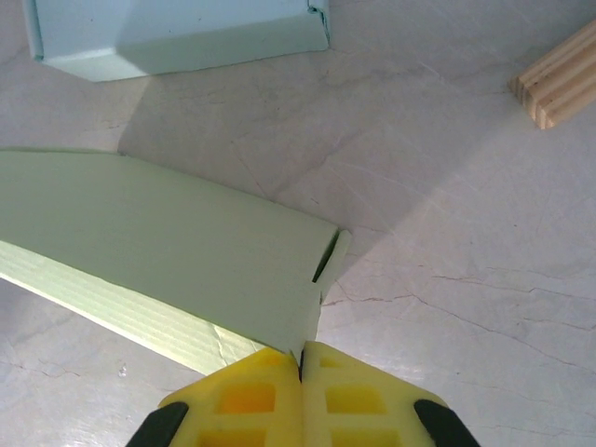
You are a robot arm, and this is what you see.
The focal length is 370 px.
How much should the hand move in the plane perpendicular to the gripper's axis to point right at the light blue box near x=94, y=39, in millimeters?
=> left: 102 / up: 76
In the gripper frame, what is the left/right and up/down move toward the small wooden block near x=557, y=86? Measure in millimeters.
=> right: 117 / up: 56
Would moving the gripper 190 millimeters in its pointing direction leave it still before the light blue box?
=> no
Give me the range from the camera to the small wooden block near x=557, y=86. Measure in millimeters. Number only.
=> 164
